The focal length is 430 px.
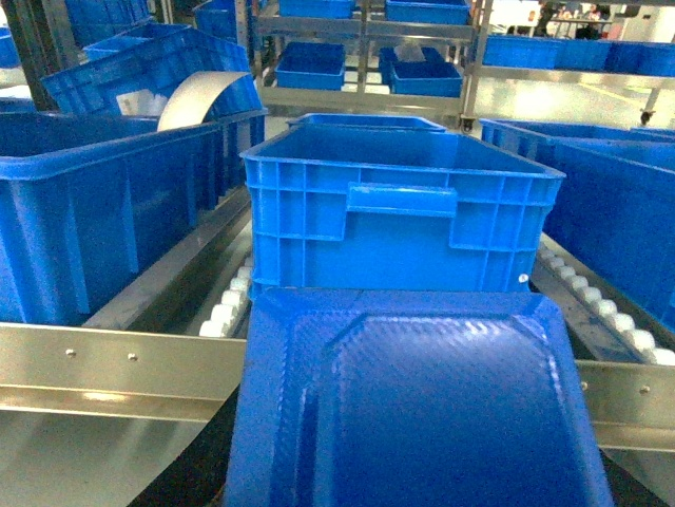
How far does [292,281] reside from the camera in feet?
1.469

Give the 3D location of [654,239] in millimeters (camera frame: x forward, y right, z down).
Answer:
(487, 354, -30)

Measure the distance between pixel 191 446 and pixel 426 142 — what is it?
775 millimetres

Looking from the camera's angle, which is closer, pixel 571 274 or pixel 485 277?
pixel 485 277

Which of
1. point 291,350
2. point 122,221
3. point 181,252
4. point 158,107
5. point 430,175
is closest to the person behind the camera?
point 291,350

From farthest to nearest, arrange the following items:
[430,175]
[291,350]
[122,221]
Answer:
[122,221] > [430,175] > [291,350]

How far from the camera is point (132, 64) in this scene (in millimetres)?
771

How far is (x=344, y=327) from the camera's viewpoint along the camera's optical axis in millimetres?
76

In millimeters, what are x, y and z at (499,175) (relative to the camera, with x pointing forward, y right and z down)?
(390, 140, -82)

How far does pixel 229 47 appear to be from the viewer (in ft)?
3.188

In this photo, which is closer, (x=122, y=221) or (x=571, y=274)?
(x=122, y=221)

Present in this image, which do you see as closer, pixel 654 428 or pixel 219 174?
pixel 654 428

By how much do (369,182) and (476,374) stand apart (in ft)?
1.121

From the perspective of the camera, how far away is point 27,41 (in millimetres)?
897

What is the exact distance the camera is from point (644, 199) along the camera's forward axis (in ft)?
1.657

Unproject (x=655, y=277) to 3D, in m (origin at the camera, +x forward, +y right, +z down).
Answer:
(0.484, 0.353, 0.014)

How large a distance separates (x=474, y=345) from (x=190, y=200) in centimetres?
65.7

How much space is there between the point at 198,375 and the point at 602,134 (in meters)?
1.205

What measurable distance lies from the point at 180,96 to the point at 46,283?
1.558ft

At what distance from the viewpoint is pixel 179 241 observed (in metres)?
0.588

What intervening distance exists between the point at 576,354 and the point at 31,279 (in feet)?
1.660

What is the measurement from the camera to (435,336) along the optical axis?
77mm

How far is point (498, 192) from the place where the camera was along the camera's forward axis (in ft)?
1.314
